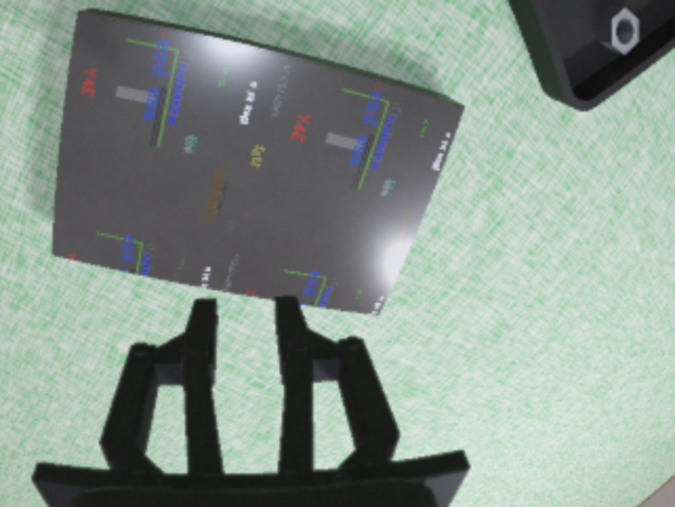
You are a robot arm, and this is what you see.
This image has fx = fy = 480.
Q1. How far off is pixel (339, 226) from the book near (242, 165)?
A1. approximately 6.3 cm

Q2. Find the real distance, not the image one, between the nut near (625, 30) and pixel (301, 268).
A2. approximately 25.6 cm

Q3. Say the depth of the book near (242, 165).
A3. approximately 22.9 cm

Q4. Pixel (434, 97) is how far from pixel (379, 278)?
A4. approximately 10.8 cm

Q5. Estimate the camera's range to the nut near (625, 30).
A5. approximately 25.1 cm

